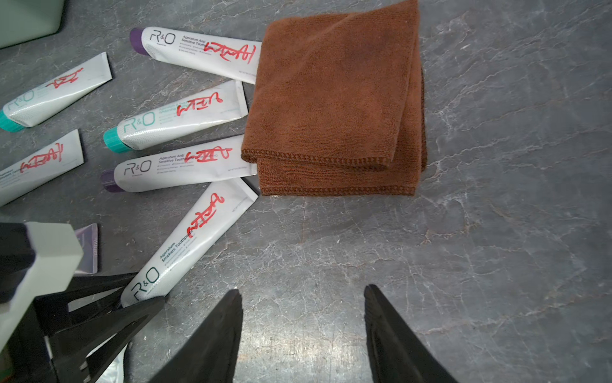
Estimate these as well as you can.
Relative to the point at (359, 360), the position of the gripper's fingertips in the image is higher.
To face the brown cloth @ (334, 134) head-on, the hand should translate 27 mm right and 43 mm up.
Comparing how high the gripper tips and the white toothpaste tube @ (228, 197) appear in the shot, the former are lower.
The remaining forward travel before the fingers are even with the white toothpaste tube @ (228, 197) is 135 mm.
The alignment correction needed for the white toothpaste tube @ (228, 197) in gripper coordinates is 79 mm left and 22 mm down.
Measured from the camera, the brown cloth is 183 mm away.
